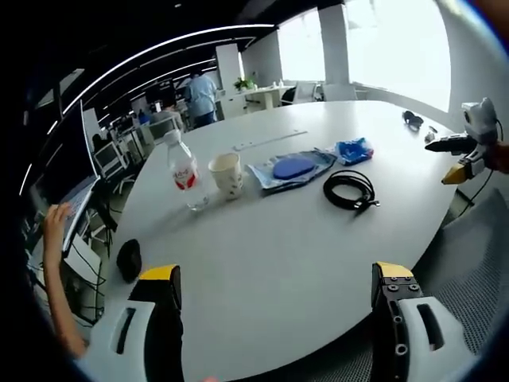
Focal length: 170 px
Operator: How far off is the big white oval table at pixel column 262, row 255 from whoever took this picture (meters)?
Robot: approximately 0.249m
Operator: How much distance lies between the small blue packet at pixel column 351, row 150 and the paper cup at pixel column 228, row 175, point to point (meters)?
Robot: approximately 0.357m
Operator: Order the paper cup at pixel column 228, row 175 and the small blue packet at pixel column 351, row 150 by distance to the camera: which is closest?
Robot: the paper cup
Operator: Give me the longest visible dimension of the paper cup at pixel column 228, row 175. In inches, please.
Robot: approximately 4.0in
